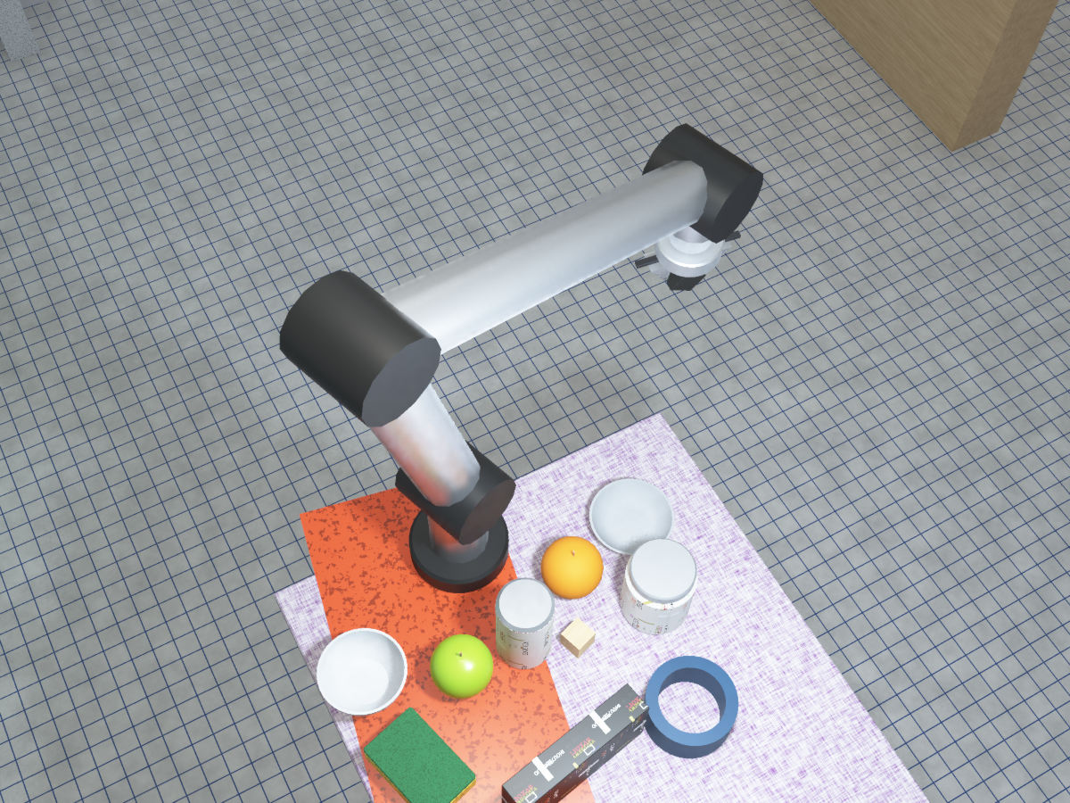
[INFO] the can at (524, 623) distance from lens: 1.42 m
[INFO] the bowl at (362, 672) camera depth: 1.51 m
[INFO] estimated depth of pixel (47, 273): 2.86 m
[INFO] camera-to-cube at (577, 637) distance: 1.51 m
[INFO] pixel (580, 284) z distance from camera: 2.88 m
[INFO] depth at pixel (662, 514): 1.62 m
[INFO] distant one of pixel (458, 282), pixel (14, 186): pixel (14, 186)
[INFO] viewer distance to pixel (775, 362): 2.78 m
